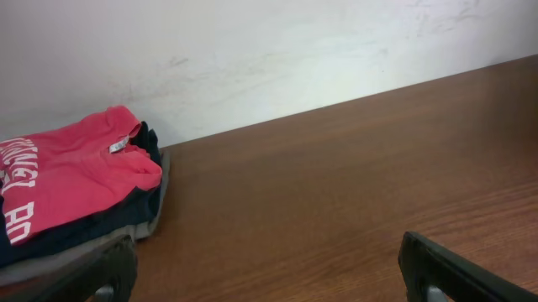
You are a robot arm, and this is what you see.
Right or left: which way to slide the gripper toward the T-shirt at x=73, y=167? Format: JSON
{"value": "left"}

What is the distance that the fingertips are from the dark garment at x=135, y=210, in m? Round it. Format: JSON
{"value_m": 0.32}

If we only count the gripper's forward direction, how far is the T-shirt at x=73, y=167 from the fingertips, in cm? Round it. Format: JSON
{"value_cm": 25}

